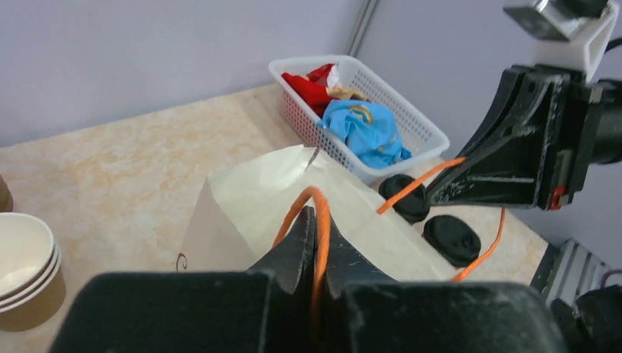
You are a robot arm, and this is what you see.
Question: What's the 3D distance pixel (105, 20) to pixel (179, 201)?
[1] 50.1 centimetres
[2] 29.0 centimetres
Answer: [2]

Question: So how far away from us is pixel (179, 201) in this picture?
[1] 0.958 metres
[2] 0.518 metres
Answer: [2]

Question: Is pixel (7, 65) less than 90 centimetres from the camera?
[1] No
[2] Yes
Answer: [2]

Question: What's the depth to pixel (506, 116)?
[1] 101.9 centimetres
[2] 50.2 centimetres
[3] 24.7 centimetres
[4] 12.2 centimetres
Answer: [3]

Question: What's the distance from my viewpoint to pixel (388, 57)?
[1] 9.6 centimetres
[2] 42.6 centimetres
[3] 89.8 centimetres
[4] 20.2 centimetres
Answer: [3]

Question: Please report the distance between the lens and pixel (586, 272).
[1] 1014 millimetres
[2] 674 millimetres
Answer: [2]

